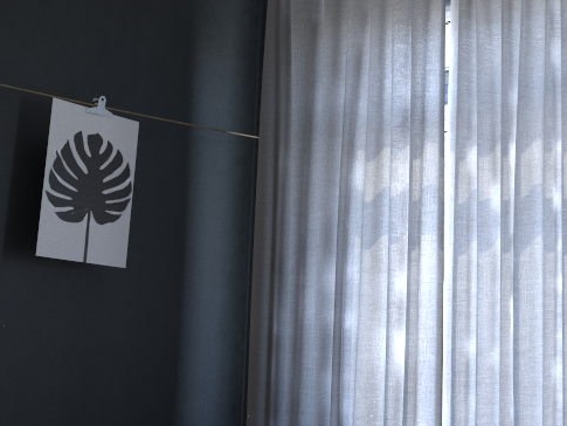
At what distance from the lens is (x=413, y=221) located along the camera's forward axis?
390 cm

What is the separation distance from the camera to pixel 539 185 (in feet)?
11.8

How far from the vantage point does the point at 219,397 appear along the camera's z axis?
450 centimetres

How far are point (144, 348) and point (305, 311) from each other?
0.65m

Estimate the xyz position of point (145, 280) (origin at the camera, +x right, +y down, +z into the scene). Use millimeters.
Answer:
(-545, 267, 4223)

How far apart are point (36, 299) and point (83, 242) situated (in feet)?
0.84

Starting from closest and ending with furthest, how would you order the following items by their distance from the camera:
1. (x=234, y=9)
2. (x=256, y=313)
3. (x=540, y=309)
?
(x=540, y=309) → (x=256, y=313) → (x=234, y=9)

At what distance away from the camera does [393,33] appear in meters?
4.11

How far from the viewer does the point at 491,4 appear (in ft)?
12.5

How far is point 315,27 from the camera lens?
14.5 ft

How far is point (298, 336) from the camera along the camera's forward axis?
424 cm

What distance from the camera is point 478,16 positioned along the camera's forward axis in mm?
3795

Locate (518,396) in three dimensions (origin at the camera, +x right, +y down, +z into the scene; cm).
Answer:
(80, 63, 350)

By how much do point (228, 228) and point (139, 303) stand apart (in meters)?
0.60

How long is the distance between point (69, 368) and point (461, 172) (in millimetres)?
1609

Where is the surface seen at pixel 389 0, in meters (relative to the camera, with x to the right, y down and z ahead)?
(0.43, -0.86, 4.18)

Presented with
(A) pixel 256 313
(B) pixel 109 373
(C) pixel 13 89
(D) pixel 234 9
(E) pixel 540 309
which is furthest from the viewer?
(D) pixel 234 9

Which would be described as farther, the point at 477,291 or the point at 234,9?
the point at 234,9

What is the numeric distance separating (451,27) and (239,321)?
161cm

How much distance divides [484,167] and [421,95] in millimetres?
432

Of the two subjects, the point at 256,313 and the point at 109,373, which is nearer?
the point at 109,373

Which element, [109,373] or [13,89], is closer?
[13,89]

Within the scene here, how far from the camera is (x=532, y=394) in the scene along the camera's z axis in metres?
3.50
